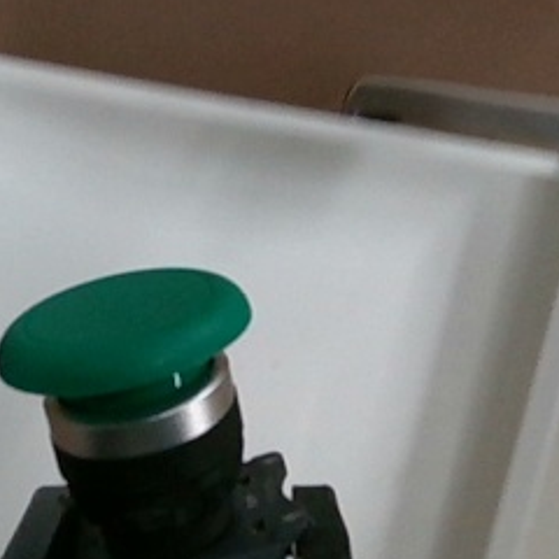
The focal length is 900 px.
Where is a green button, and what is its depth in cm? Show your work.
Pixel: (122, 345)
Edge pixels: (10, 384), (247, 305)
Size in pixels = sqrt((247 - 10)^2 + (384 - 305)^2) = 250 px
Physical size ≈ 3.6 cm
Distance = focal length * physical size / size in pixels = 900 * 3.6 / 250 = 13.0 cm
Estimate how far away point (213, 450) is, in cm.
13.1
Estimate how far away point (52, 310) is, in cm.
14.0
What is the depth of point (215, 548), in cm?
13.5
